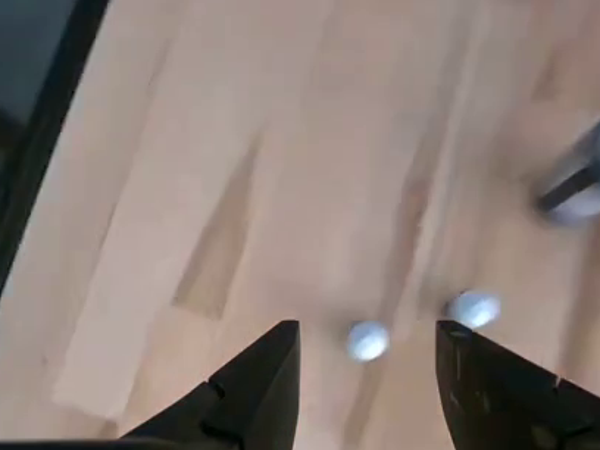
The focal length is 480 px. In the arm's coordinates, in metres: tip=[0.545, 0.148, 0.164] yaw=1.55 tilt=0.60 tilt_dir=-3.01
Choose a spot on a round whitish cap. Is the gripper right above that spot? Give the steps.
Round whitish cap: at (369, 331)
Spot straight below the gripper: (372, 355)
Error right in the image ≈ -0.001 m
Error up in the image ≈ 0.011 m
Image right, in the arm's axes = (cos(yaw), sin(yaw)) = (cos(1.55), sin(1.55)) = (0.021, 1.000)
Image up, in the arm's axes = (-sin(yaw), cos(yaw)) = (-1.000, 0.021)
Move = error right · image right + error up · image up = -0.001 · (0.021, 1.000) + 0.011 · (-1.000, 0.021) = (-0.011, -0.001) m
New position = tip + move = (0.545, 0.148) + (-0.011, -0.001) = (0.534, 0.147) m
Length of the move = √((-0.011)² + (-0.001)²) = 0.011 m
Lined up (within 0.02 m)? 0.011 < 0.02, so yes
